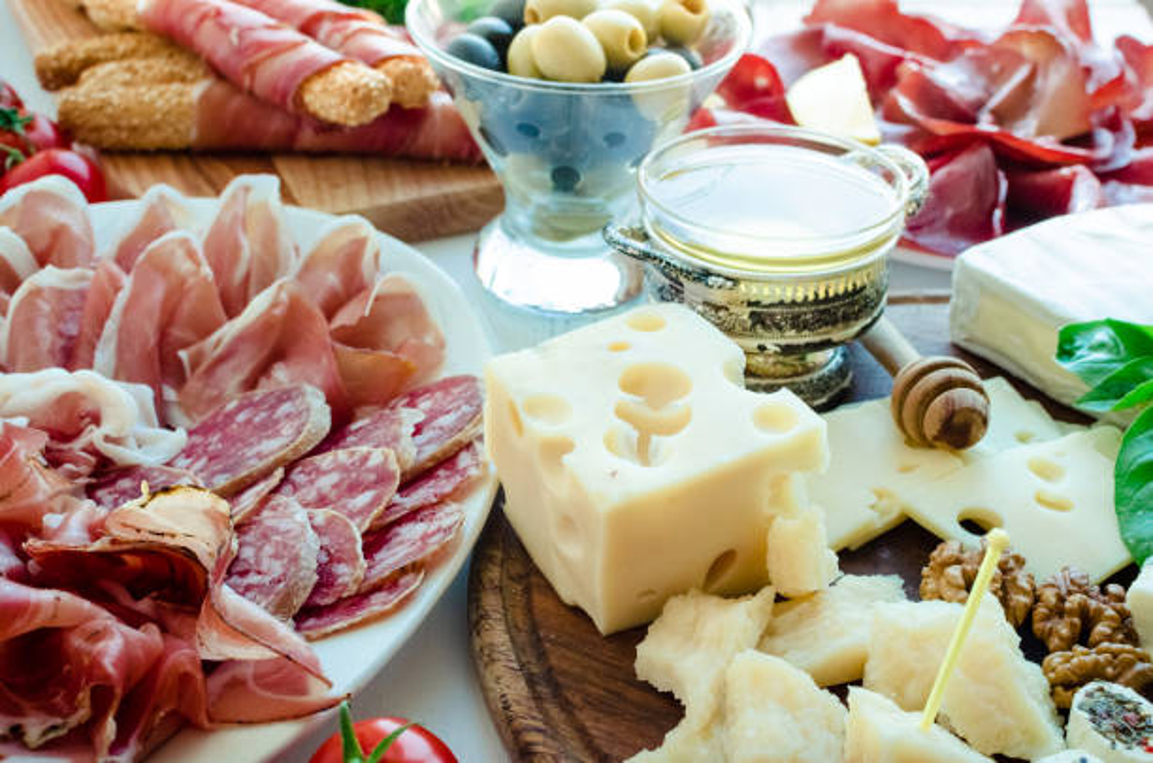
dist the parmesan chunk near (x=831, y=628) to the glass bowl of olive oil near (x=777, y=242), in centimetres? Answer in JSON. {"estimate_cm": 12.7}
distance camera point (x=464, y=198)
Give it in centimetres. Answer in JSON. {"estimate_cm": 75.3}
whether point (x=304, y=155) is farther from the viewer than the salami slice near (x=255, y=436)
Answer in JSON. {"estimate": true}
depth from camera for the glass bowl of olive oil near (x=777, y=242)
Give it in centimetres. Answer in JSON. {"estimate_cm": 57.8}
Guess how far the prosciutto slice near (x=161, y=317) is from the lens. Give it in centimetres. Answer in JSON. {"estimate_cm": 60.2}
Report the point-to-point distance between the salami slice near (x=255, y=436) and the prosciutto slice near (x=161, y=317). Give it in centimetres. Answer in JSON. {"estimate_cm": 6.0}
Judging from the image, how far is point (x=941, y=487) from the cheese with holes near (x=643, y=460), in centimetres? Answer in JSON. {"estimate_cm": 10.5}
